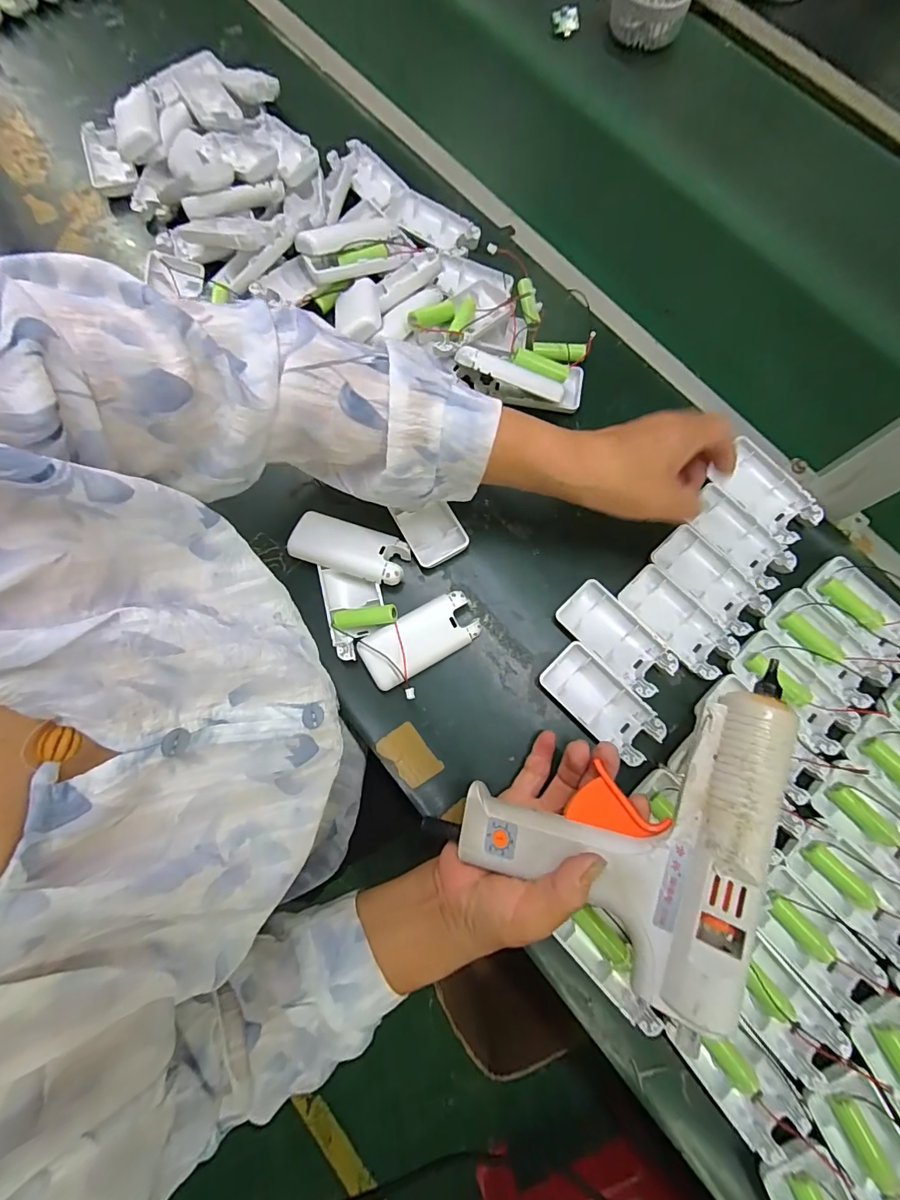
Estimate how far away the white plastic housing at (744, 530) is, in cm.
38.2
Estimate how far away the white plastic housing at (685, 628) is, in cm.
36.3
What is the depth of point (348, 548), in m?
0.362
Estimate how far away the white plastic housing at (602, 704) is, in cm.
34.6
